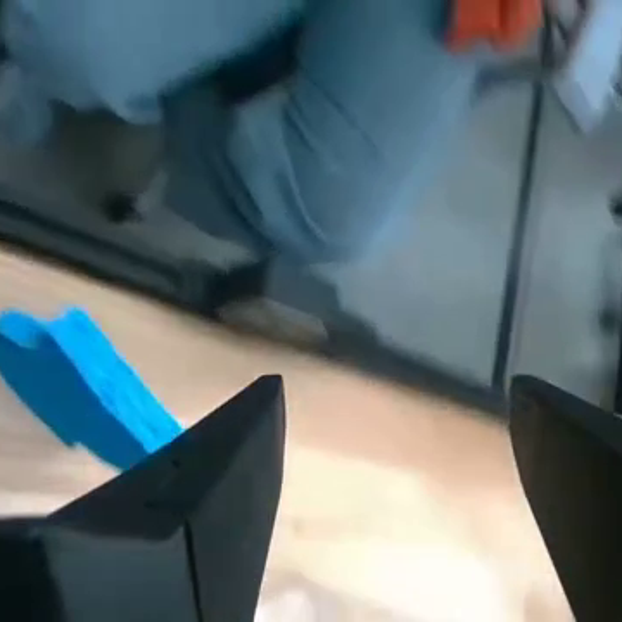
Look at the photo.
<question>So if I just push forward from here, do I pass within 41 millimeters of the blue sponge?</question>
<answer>No.</answer>
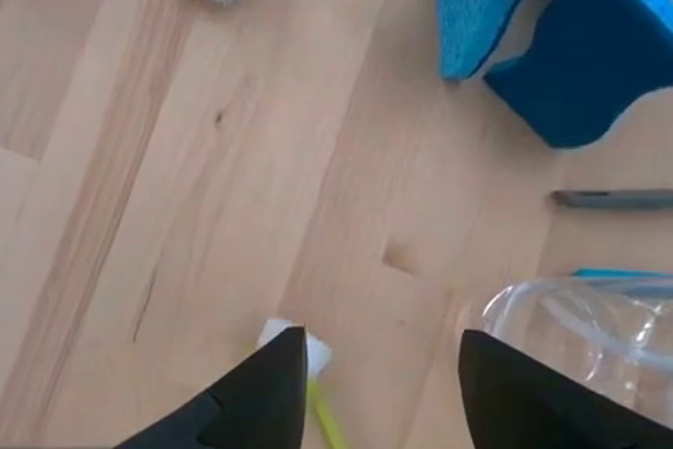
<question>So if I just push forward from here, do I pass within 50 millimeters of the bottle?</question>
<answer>No.</answer>
